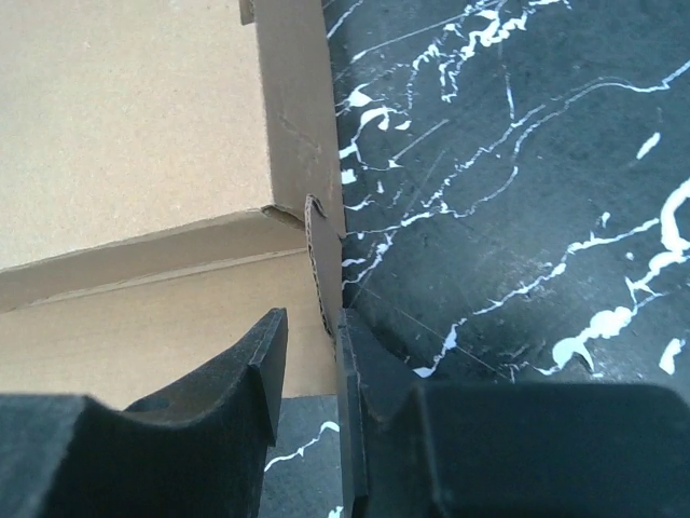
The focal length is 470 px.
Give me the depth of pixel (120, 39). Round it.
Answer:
0.16 meters
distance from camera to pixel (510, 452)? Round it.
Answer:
0.03 meters
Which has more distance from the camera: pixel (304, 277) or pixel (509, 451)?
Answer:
Pixel (304, 277)
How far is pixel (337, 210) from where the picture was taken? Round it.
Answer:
0.19 meters
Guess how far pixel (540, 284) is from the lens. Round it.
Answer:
0.16 meters
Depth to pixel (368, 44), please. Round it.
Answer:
0.20 meters
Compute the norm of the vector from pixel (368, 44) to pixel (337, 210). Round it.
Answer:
0.08 meters
